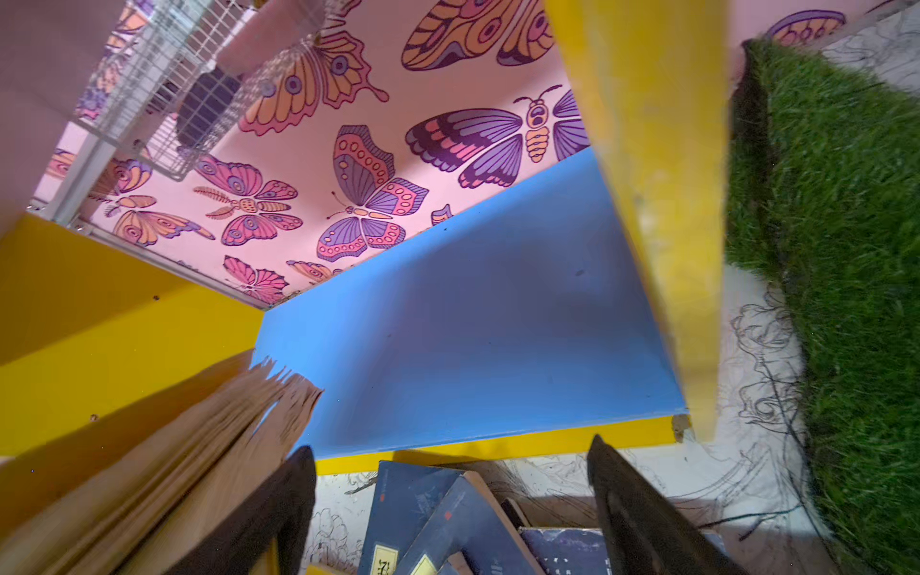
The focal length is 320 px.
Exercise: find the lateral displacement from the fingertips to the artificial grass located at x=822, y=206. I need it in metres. Right by 0.259 m.
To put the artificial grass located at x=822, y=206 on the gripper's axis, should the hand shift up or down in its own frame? Up.
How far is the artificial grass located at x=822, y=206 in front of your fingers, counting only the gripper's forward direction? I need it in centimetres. 16.5 cm.
